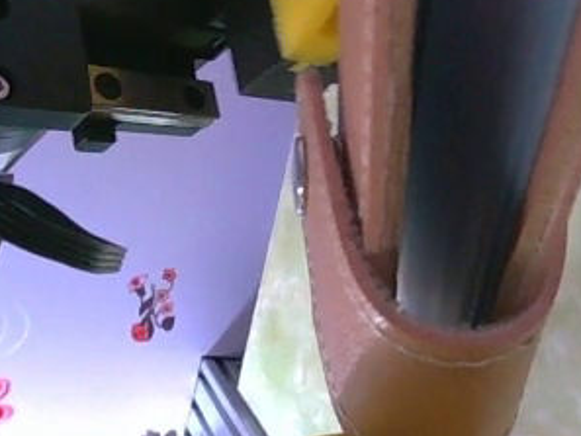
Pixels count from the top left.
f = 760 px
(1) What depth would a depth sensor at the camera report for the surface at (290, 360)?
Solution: roughly 54.6 cm
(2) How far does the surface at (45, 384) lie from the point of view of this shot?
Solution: roughly 66.1 cm
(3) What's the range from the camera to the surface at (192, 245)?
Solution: roughly 67.2 cm
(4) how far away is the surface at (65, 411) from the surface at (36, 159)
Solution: roughly 22.4 cm
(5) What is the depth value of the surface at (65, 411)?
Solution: roughly 67.6 cm
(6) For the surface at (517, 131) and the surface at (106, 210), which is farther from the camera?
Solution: the surface at (106, 210)
